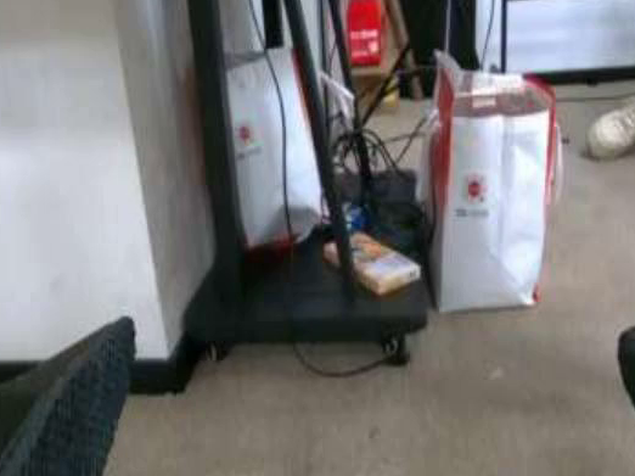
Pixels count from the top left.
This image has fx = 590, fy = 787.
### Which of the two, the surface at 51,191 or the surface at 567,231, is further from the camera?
surface at 567,231

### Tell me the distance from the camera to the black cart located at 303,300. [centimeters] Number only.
101.7

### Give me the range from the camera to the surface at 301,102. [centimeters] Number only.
108.9

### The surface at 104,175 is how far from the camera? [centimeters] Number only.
88.6

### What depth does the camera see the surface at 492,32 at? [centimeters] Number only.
263.5

